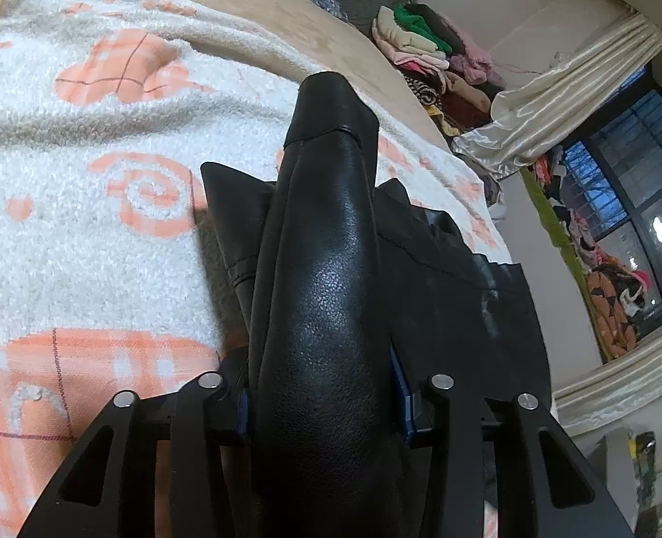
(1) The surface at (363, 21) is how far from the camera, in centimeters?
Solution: About 131.3 centimeters
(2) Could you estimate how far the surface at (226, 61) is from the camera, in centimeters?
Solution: About 23.9 centimeters
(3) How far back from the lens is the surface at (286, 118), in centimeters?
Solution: About 25.6 centimeters
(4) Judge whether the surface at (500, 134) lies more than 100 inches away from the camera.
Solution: No
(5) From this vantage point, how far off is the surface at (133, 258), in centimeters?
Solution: About 11.3 centimeters
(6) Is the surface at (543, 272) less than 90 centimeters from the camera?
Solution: No
